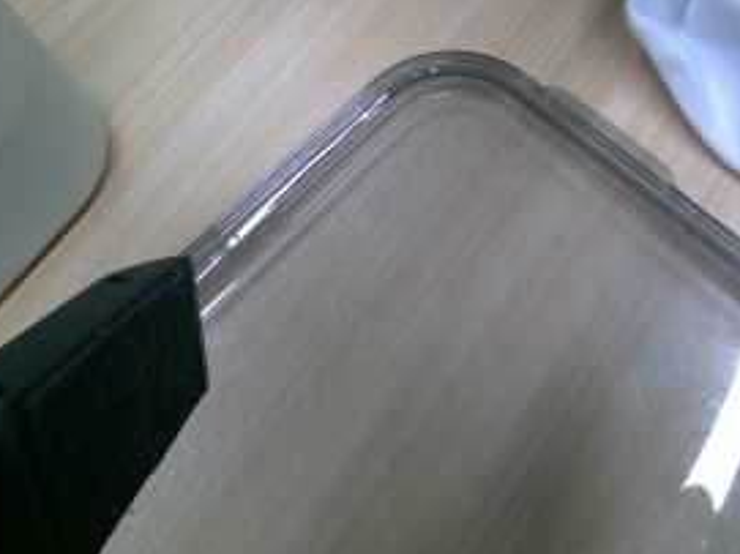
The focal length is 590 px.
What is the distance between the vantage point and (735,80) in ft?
0.487

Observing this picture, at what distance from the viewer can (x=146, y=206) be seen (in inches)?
6.52

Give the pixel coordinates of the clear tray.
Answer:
[473, 402]

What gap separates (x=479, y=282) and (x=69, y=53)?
13.6 cm

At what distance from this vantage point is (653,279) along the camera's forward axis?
14.1 centimetres

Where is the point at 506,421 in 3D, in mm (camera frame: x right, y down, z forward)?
(32, 34, 136)

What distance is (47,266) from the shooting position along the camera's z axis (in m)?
0.164

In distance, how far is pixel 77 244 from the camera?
0.165m

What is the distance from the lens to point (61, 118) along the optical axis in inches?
5.73

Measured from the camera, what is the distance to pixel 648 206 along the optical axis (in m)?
0.147

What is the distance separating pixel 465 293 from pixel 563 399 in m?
0.035

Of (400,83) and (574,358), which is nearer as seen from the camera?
(574,358)

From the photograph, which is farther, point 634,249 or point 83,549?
point 634,249

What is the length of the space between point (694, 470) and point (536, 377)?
4.2 cm

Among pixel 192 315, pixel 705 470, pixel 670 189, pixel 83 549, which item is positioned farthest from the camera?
pixel 670 189

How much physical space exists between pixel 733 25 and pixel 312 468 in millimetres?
154

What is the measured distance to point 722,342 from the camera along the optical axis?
13.5 cm

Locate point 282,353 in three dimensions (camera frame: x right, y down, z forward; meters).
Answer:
(-0.021, 0.019, 0.149)
